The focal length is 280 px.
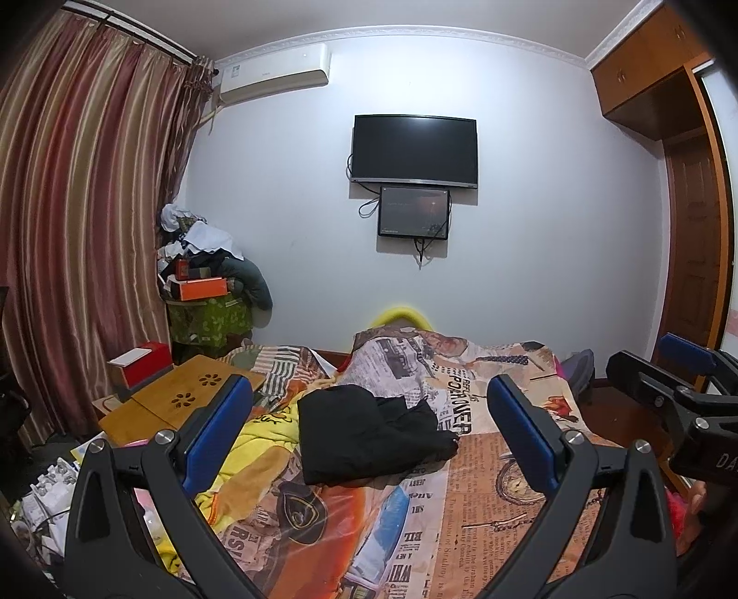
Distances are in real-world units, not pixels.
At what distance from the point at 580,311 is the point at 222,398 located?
202.5cm

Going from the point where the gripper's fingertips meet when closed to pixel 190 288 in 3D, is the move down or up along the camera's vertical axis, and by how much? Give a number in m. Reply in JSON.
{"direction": "up", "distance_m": 0.079}

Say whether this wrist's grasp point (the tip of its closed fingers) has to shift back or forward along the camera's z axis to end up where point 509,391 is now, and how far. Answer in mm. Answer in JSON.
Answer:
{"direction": "back", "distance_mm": 33}

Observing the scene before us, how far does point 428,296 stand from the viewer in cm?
165.0

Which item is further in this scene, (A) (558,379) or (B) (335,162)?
(B) (335,162)

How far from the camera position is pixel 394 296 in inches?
66.17

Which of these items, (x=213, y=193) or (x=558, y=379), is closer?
(x=558, y=379)

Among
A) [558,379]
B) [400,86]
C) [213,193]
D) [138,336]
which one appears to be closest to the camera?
[558,379]

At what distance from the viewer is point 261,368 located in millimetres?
1073

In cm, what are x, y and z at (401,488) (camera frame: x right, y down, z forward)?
(5.8, 34.2, 42.1)

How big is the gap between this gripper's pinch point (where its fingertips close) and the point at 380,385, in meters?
0.64

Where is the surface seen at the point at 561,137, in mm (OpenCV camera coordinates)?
(1240, -1033, 1302)

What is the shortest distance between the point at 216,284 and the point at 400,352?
1079 millimetres

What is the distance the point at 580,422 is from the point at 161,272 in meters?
2.10

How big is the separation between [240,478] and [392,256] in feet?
4.64

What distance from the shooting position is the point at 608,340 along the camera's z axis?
1.49 m

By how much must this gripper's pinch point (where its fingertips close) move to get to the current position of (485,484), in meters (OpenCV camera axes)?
(0.203, 0.292, 0.256)

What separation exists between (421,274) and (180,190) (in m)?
1.86

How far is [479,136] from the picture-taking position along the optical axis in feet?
4.61

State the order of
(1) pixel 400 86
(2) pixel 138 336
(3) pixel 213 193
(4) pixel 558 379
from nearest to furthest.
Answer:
1. (4) pixel 558 379
2. (2) pixel 138 336
3. (1) pixel 400 86
4. (3) pixel 213 193

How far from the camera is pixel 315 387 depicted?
0.80 metres

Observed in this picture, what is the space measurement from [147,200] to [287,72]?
3.980 feet

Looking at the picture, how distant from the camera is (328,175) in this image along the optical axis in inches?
62.79

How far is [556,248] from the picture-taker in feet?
4.78

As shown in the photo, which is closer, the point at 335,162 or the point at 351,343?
the point at 335,162

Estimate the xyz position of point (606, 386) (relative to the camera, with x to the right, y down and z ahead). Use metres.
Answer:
(1.834, 0.693, 1.542)

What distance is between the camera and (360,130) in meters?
1.45
